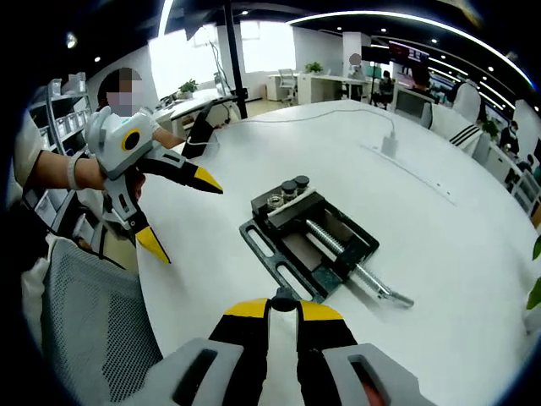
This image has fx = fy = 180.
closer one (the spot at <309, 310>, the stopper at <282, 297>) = the spot at <309, 310>
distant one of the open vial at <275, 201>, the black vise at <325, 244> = the open vial
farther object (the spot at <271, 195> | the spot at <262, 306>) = the spot at <271, 195>
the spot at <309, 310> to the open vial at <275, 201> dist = 15.8 centimetres
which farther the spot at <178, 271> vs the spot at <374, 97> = the spot at <374, 97>
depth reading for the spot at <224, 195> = 31.8 centimetres
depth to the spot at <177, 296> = 19.0 centimetres
